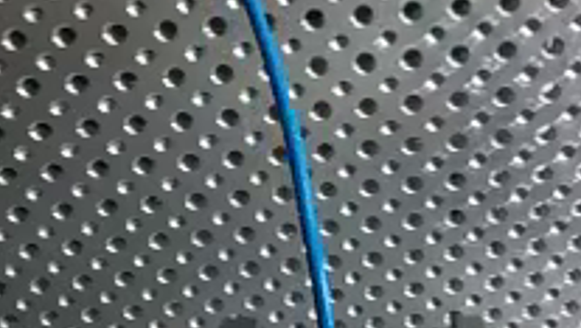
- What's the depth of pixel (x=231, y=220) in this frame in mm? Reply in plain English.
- From where the picture was taken, pixel (x=231, y=220) is about 396 mm away.
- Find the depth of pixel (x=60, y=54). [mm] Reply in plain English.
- The camera is separated from pixel (x=60, y=54) by 361 mm.
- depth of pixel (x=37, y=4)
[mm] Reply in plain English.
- The distance from the camera to pixel (x=37, y=4) is 352 mm.
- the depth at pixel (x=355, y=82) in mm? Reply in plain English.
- From the viewpoint of this photo, pixel (x=355, y=82) is 367 mm away.
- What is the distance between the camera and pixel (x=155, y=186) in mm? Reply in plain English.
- The z-distance from the camera to pixel (x=155, y=186) is 389 mm.
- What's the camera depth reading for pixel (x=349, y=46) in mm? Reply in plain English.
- Pixel (x=349, y=46) is at a depth of 361 mm.
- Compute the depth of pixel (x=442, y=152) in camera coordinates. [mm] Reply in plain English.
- Relative to the camera, pixel (x=442, y=152) sits at a depth of 381 mm.
